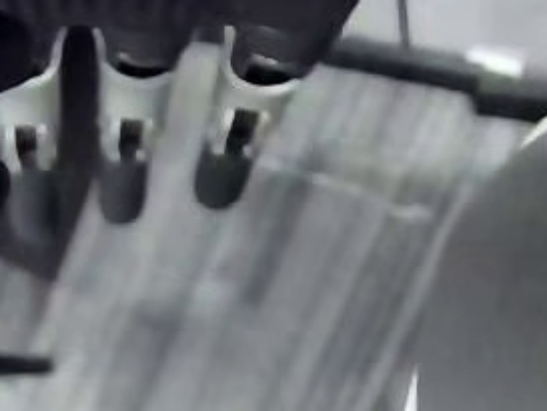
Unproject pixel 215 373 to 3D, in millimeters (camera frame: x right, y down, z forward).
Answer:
(-54, 166, 590)

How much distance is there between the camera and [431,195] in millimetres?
600

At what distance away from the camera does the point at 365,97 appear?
0.637m

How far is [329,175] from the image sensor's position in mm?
624

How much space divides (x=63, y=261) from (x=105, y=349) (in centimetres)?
11.9

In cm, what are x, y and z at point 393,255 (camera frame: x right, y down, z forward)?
(10.7, 4.8, 59.0)

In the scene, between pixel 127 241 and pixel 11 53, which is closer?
pixel 11 53

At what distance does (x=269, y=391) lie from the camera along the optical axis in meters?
0.573

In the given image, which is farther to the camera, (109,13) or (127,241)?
(127,241)

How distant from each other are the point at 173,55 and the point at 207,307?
528mm

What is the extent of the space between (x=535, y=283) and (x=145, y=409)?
53.9 cm

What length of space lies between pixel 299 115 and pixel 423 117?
113mm

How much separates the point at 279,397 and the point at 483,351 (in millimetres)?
473

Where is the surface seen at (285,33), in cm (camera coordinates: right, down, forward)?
(0.1, -2.1, 8.3)

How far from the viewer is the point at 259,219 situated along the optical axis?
62.7cm

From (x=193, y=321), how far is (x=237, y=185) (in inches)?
17.95

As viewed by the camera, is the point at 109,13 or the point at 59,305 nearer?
the point at 109,13

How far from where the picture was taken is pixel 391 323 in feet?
1.863

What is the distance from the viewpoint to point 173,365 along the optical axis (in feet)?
1.978

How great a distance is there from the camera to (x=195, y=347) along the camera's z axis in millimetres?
603

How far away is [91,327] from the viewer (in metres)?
0.636
